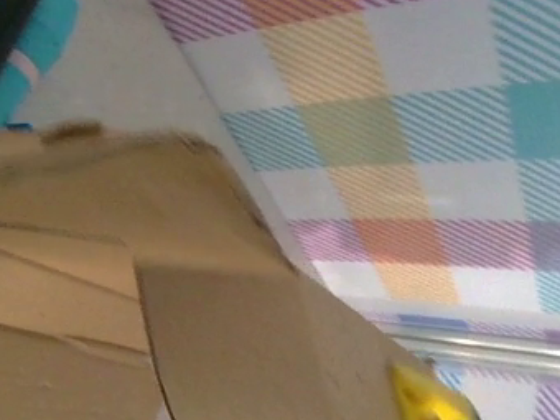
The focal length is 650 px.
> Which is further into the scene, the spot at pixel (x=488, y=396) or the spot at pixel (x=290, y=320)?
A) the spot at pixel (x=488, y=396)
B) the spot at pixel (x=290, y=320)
A
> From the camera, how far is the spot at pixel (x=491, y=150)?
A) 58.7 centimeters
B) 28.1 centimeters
A
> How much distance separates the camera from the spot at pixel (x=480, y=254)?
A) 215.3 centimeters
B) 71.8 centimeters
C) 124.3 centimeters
B
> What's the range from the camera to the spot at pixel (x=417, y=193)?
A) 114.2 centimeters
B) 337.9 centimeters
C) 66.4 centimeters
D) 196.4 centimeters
C
